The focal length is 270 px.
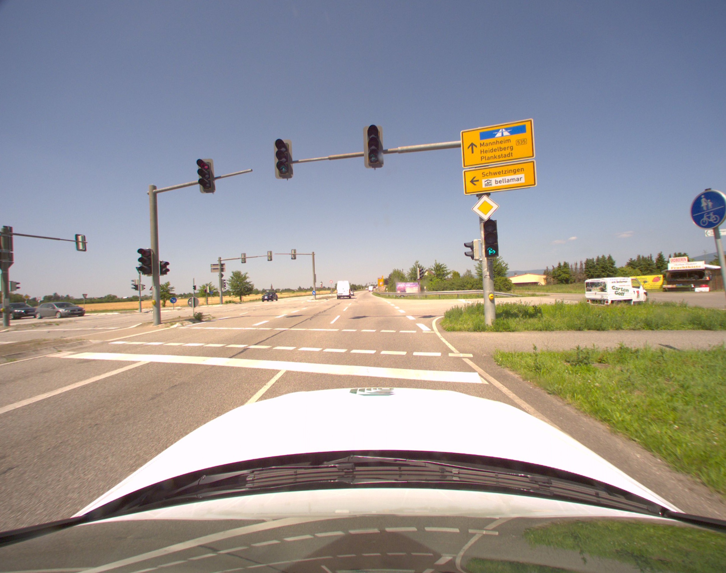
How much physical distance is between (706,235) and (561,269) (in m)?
83.7

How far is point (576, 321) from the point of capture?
832 centimetres

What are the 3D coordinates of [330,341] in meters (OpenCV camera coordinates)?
(-1.07, 1.57, 7.64)

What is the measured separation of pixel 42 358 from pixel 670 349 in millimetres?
13673

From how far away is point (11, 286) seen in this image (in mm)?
17811

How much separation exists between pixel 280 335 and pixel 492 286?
112 ft

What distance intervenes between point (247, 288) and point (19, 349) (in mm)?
62174

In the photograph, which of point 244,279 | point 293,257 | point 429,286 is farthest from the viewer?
point 244,279

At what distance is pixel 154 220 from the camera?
12248mm

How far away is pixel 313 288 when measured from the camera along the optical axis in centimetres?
3581

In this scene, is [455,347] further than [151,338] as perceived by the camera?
No

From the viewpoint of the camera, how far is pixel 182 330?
10.8 metres

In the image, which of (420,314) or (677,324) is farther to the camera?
(420,314)

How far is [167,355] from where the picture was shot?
640 cm

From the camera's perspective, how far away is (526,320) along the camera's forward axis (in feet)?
34.2

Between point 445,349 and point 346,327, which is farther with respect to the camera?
point 346,327

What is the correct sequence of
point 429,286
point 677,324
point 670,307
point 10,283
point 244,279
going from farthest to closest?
point 244,279 > point 429,286 > point 10,283 > point 670,307 > point 677,324

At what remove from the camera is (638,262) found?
7423 centimetres

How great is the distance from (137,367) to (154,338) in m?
4.41

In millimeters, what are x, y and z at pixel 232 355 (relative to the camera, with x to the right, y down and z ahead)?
(-3087, 1574, 6161)

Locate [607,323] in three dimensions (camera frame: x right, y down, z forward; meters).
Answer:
(6.94, 1.09, 7.88)

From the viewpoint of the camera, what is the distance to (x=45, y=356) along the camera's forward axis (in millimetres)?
6770

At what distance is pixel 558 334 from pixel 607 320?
223 cm
